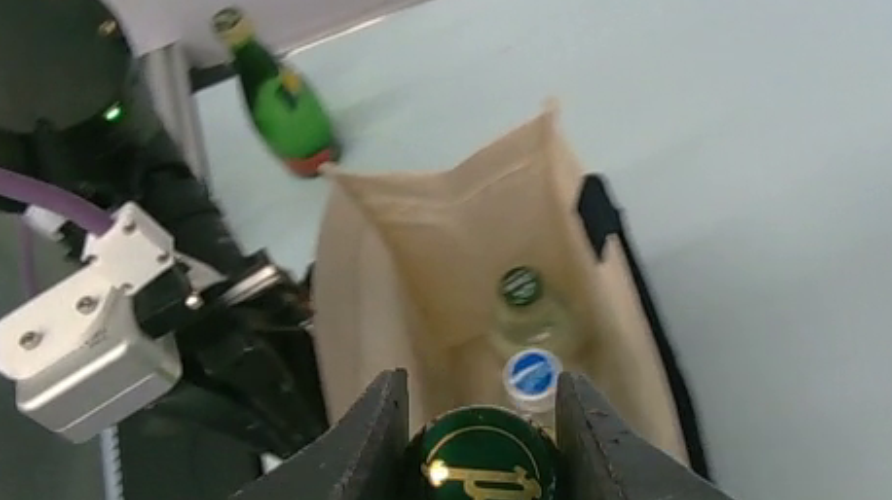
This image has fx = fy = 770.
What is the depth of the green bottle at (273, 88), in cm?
67.7
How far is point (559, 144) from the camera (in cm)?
41.6
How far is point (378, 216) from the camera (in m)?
0.457
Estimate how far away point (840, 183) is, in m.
0.650
